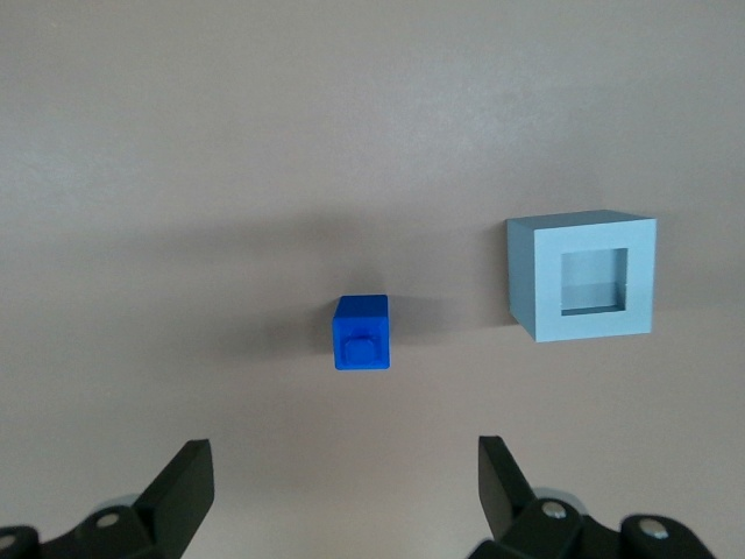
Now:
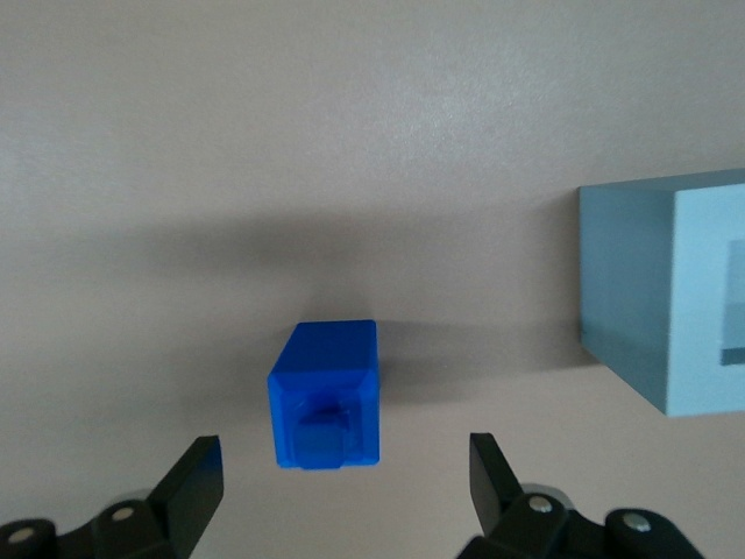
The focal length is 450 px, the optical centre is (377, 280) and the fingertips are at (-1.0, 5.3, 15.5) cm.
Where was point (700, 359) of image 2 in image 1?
[551, 313]
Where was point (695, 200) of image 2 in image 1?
[543, 234]
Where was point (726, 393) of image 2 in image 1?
[565, 330]
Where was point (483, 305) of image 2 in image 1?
[451, 287]
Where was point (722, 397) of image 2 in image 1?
[563, 333]
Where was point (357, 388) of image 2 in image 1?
[378, 327]
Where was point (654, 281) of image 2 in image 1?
[530, 273]
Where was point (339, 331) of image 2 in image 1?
[366, 300]
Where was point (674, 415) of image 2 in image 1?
[539, 341]
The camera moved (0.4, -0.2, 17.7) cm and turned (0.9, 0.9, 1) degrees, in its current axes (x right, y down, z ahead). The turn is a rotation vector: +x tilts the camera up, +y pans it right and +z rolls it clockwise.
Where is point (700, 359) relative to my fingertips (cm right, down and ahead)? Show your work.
In image 1: (551, 313)
Lens distortion: small
Corrected for the turn = (551, 313) rotated by (-0.9, -0.9, -1) degrees = (544, 317)
Shift in x = 544 − 700 = -156 px
Pixels from centre = 544 − 377 = 167 px
Depth = (focal length × move right − pixels from centre × move ahead) ÷ shift = (450 × 0.4 − 167 × 17.7) ÷ (-156) = (180 − 2955.9) ÷ (-156) = -2775.9 ÷ (-156) = 17.8 cm
Right of the camera = (x − centre x) × depth ÷ focal length = (700 − 377) × 17.8 ÷ 450 = 12.8 cm
Down from the camera = (y − centre y) × depth ÷ focal length = (359 − 280) × 17.8 ÷ 450 = 3.1 cm
Offset = (right, down, depth) − fingertips = (12.8, 3.1, 17.8) − (-1.0, 5.3, 15.5) = (13.8, -2.2, 2.3) cm
Between the fingers? no
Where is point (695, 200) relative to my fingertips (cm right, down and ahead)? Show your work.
In image 1: (543, 234)
Lens distortion: small
Corrected for the turn = (543, 234) rotated by (-0.9, -0.9, -1) degrees = (534, 239)
Shift in x = 534 − 695 = -161 px
Pixels from centre = 534 − 377 = 157 px
Depth = (focal length × move right − pixels from centre × move ahead) ÷ shift = (450 × 0.4 − 157 × 17.7) ÷ (-161) = (180 − 2778.9) ÷ (-161) = -2598.9 ÷ (-161) = 16.1 cm
Right of the camera = (x − centre x) × depth ÷ focal length = (695 − 377) × 16.1 ÷ 450 = 11.4 cm
Down from the camera = (y − centre y) × depth ÷ focal length = (200 − 280) × 16.1 ÷ 450 = -2.9 cm
Offset = (right, down, depth) − fingertips = (11.4, -2.9, 16.1) − (-1.0, 5.3, 15.5) = (12.4, -8.2, 0.6) cm
Between the fingers? no
